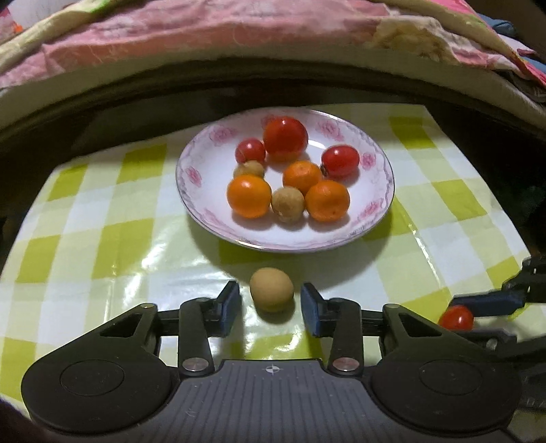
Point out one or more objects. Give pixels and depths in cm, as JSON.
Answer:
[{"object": "pink floral quilt", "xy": [204, 30], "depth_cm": 18.1}, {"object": "flowered plate", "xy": [204, 201], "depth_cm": 19.5}, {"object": "brown longan", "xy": [272, 289], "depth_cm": 14.9}]

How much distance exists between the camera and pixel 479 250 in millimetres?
184

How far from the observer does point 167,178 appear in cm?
23.6

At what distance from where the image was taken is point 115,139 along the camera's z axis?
272 millimetres

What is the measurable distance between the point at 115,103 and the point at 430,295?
1.252 feet

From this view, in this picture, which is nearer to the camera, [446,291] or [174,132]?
[446,291]

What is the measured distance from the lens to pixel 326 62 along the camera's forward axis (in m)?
0.249

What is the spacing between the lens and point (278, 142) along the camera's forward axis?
0.221 m

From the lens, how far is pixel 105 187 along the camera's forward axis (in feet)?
0.750

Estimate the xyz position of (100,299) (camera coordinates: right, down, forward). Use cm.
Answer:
(-13.1, 5.2, 15.6)

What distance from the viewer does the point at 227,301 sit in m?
0.115

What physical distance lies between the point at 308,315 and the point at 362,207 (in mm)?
111

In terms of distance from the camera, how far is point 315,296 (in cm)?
12.0

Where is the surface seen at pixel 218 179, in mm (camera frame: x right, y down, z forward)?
(-48, -46, 221)

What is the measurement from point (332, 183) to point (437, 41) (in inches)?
10.18

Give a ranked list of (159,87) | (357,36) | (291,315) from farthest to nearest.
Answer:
1. (159,87)
2. (357,36)
3. (291,315)

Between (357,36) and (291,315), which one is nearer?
(291,315)

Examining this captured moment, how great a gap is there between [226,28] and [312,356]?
28.0cm
